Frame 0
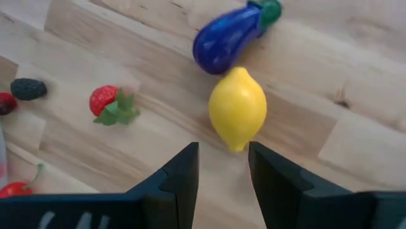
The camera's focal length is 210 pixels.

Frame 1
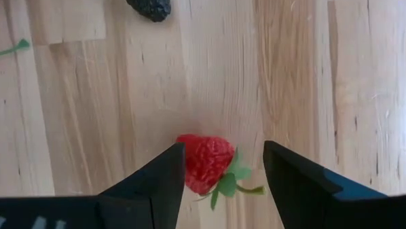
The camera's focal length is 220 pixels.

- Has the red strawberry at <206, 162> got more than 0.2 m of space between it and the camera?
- no
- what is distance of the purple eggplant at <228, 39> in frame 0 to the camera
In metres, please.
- approximately 0.150 m
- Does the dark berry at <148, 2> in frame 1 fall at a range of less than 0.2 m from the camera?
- yes
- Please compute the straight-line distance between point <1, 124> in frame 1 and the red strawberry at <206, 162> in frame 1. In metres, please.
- approximately 0.127 m
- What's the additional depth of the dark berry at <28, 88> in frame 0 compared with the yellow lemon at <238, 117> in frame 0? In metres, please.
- approximately 0.053 m
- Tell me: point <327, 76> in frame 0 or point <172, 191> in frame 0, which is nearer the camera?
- point <172, 191> in frame 0
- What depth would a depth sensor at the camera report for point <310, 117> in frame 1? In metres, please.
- approximately 0.133 m
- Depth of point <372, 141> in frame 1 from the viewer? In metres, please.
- approximately 0.134 m
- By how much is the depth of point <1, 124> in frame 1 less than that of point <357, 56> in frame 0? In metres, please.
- 0.026 m
